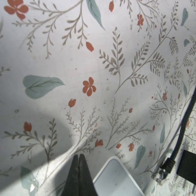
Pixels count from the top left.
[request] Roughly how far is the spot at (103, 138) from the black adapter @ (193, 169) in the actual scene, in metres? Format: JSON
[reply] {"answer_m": 0.213}
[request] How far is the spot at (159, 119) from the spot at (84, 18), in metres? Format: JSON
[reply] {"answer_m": 0.175}
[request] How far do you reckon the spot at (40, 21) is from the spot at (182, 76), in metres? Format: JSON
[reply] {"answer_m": 0.245}
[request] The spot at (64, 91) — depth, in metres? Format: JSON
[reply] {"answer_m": 0.096}
